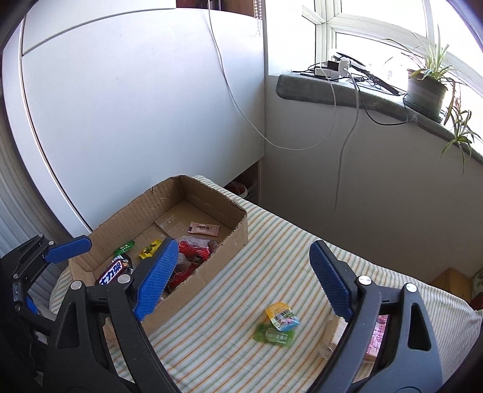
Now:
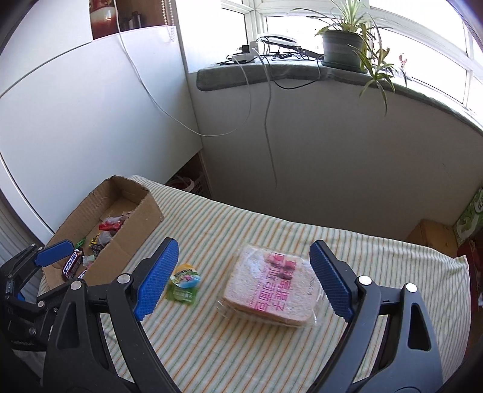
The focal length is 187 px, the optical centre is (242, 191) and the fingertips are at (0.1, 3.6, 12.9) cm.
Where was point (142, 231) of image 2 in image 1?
[226, 257]
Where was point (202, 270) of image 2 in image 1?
[298, 309]
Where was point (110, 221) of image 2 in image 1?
[191, 243]
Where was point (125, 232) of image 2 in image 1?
[213, 260]
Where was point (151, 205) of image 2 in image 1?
[244, 228]
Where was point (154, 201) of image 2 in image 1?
[246, 224]
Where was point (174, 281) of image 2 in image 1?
[275, 324]
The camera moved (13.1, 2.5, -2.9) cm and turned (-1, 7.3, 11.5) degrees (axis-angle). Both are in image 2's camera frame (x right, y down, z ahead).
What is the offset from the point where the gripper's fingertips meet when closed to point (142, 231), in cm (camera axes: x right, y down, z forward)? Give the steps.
Same point in image 1: (226, 257)
Lens distortion: too large to triangulate
Estimated depth ≈ 27.0 cm
Right of the camera ≈ -16.5 cm
Down from the camera ≈ 6.6 cm
From the fingertips = (right, down, depth) − fingertips = (-16.5, 6.6, 27.0) − (0.1, 3.6, 12.9) = (-16.6, 3.0, 14.1) cm
Between the fingers? no
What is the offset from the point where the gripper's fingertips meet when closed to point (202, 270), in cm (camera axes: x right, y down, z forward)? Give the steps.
Same point in image 1: (298, 309)
Lens distortion: too large to triangulate
Estimated depth ≈ 23.8 cm
Right of the camera ≈ -5.6 cm
Down from the camera ≈ 11.0 cm
From the fingertips = (right, down, depth) − fingertips = (-5.6, 11.0, 23.8) − (0.1, 3.6, 12.9) = (-5.7, 7.4, 10.9) cm
Between the fingers? no
